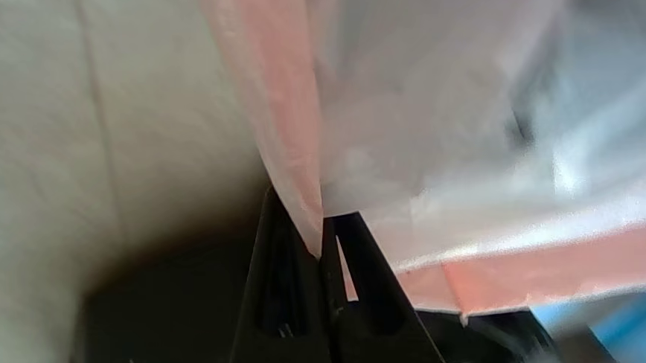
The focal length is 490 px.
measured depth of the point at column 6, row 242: 44.3 cm
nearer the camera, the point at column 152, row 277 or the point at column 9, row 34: the point at column 9, row 34
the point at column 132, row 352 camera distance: 36.7 cm
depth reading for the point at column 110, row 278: 53.5 cm
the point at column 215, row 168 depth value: 47.7 cm
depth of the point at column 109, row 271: 52.7 cm
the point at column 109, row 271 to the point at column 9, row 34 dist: 29.3 cm
